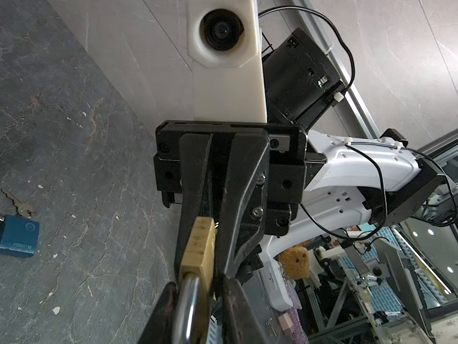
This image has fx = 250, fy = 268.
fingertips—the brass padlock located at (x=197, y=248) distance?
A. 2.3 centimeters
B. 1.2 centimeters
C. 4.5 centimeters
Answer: A
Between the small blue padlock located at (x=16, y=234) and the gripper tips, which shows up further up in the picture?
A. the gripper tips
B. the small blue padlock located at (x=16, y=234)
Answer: B
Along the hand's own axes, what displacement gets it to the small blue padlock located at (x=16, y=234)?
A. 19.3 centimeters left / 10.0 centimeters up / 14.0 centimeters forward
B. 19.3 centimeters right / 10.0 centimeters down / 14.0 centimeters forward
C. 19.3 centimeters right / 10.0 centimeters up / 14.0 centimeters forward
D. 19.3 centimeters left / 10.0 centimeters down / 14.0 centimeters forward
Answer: D
